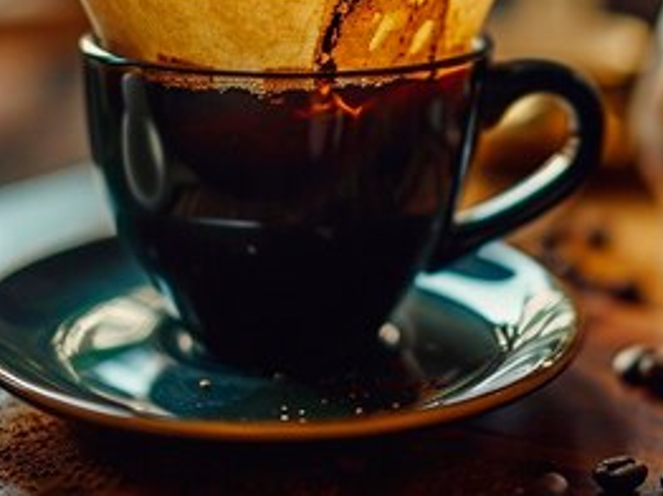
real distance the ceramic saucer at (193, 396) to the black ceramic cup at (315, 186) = 2.2 inches.
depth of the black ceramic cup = 17.8 inches.
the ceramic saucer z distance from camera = 18.0 inches.
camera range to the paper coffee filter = 17.2 inches.
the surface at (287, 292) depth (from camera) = 18.2 inches.
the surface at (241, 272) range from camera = 18.1 inches.
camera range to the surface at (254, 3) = 17.2 inches.
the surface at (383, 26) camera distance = 17.6 inches.
